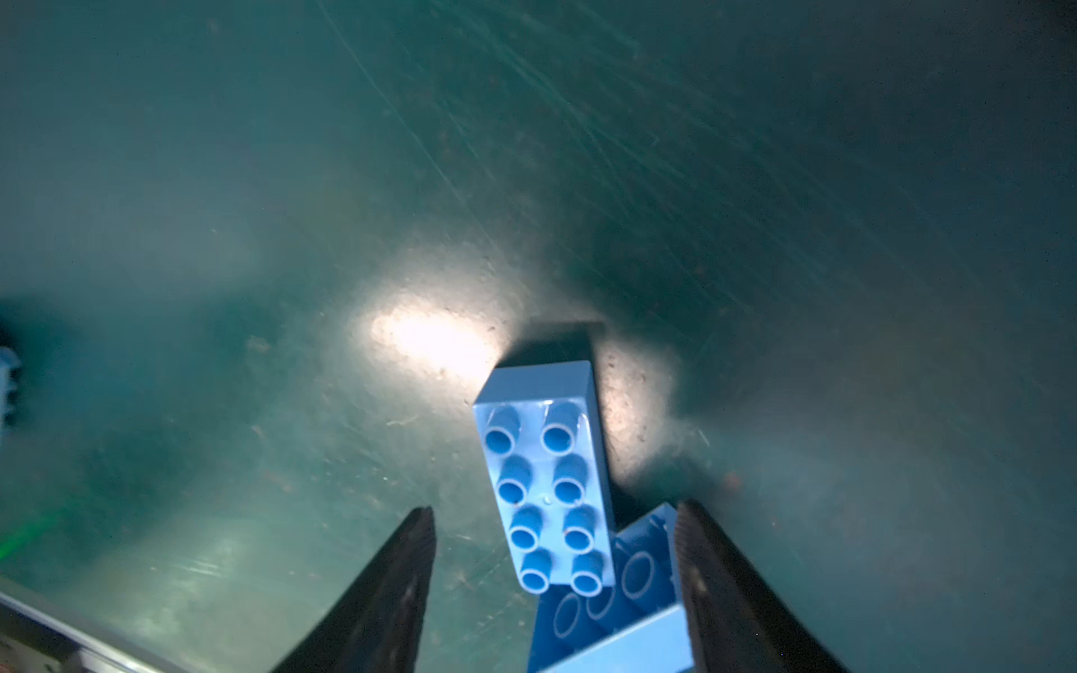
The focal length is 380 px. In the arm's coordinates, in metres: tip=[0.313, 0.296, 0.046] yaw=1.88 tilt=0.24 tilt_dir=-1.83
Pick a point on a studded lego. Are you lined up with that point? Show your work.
Studded lego: at (547, 477)
Where the gripper would land: (544, 489)
Error right in the picture ≈ 0.001 m
Error up in the picture ≈ 0.003 m
Picture right, in the arm's axes = (cos(yaw), sin(yaw)) = (cos(1.88), sin(1.88)) = (-0.304, 0.953)
Picture up, in the arm's axes = (-sin(yaw), cos(yaw)) = (-0.953, -0.304)
Move = error right · picture right + error up · picture up = 0.001 · (-0.304, 0.953) + 0.003 · (-0.953, -0.304) = (-0.003, 0.000) m
New position = tip + move = (0.313, 0.296) + (-0.003, 0.000) = (0.310, 0.296) m
Length of the move = √((-0.003)² + 0.000²) = 0.003 m
Lined up (within 0.02 m)? 0.003 < 0.02, so yes
